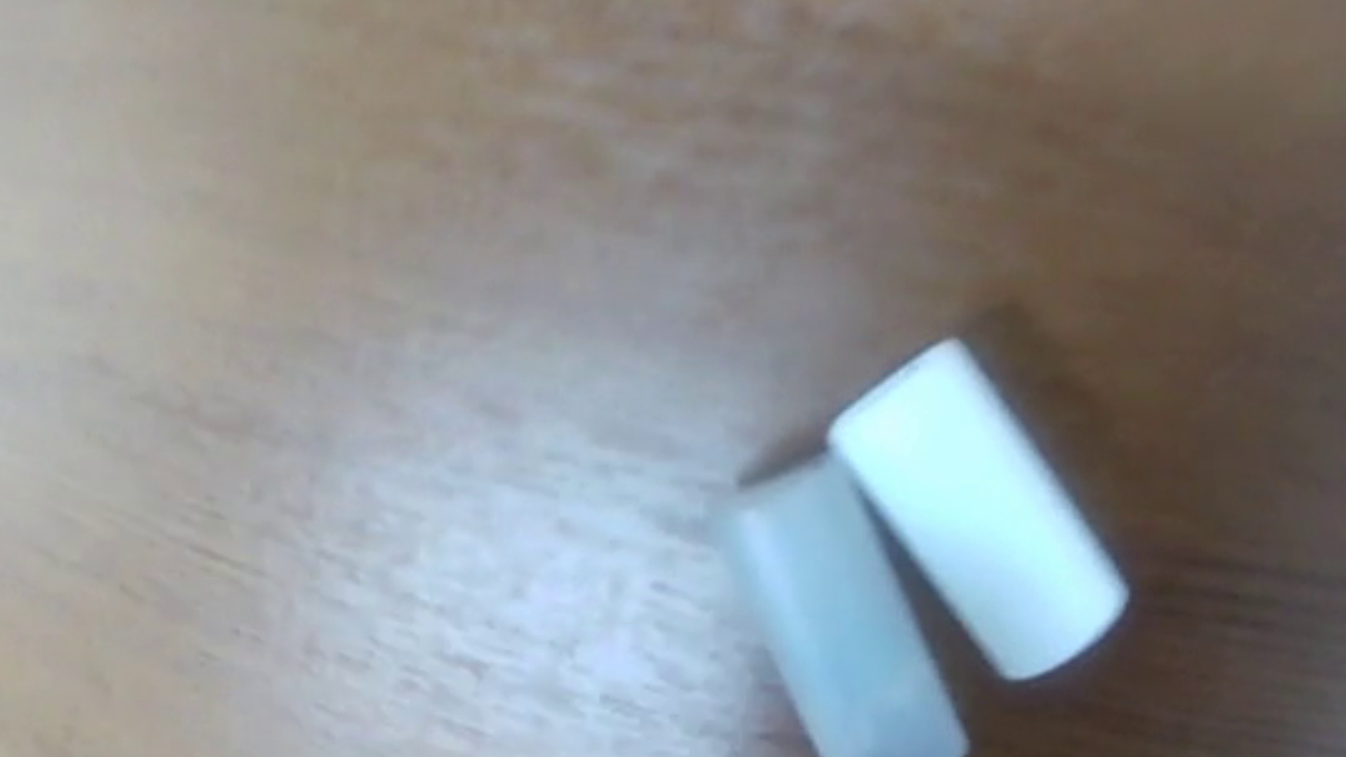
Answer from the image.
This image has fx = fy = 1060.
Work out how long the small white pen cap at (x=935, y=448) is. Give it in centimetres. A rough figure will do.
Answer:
3 cm
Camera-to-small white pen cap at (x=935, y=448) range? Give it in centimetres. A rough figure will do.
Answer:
10 cm
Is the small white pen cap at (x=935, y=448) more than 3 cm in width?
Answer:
no
